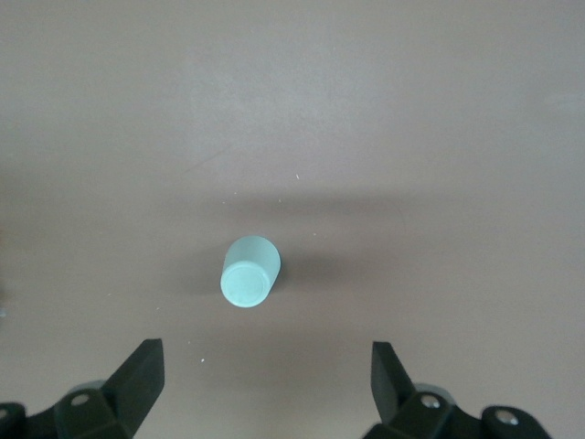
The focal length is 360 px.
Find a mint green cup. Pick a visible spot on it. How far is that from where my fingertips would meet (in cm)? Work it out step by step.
Where the fingertips would meet: pixel (271, 349), depth ~ 16.4 cm
Mint green cup: pixel (252, 258), depth ~ 41.0 cm
Ahead = object depth - fingertip depth = 41.0 - 16.4 = 24.6 cm
Right of the fingertips ~ -3.8 cm
Down from the fingertips ~ -1.6 cm
Total distance = sqrt(ahead**2 + right**2 + down**2) = sqrt(24.6**2 + (-3.8)**2 + (-1.6)**2) = 24.9 cm
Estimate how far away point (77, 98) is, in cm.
44.0
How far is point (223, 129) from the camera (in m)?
0.448
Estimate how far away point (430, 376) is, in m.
0.522
